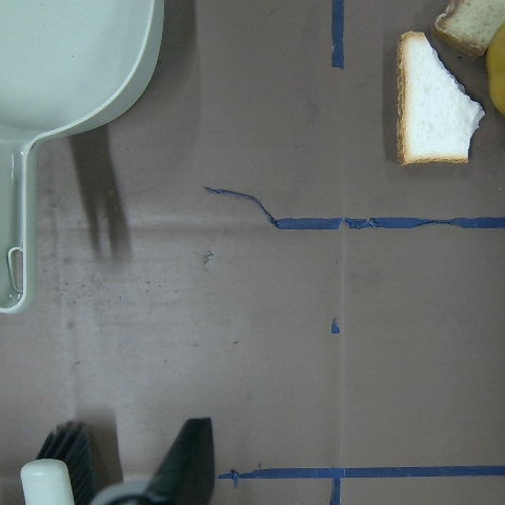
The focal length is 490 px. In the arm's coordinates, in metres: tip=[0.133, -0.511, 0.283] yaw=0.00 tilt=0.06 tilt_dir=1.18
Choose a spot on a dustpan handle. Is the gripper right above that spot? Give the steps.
Dustpan handle: pixel (12, 262)
Going straight down, the gripper lands at: (331, 298)
Error right in the picture ~ -0.240 m
Error up in the picture ~ 0.046 m
Picture right, in the arm's axes = (cos(yaw), sin(yaw)) = (cos(0.00), sin(0.00)) = (1.000, 0.000)
Picture up, in the arm's axes = (-sin(yaw), cos(yaw)) = (0.000, 1.000)
Move = error right * picture right + error up * picture up = -0.240 * (1.000, 0.000) + 0.046 * (0.000, 1.000) = (-0.240, 0.046) m
Goal = tip + move = (0.133, -0.511) + (-0.240, 0.046) = (-0.107, -0.465) m
Distance to move = sqrt((-0.240)**2 + 0.046**2) = 0.244 m
Lined up (within 0.02 m)? 0.244 >= 0.02, so no
